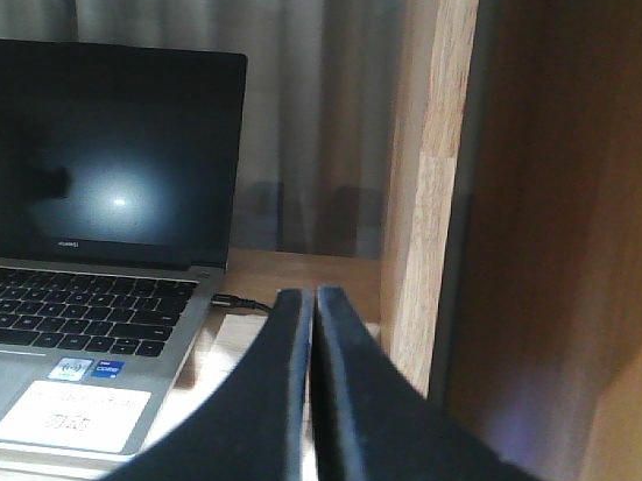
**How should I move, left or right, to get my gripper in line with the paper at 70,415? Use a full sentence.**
To center on the paper at 70,415, the arm must translate left.

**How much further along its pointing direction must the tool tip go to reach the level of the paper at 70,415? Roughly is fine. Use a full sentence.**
Along the gripper's pointing direction, the paper at 70,415 lies ahead of the fingertips by 0.18 m.

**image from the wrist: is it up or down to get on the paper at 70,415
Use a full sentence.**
As shown by the wrist cam, the gripper reaches the paper at 70,415 in aim by moving down.

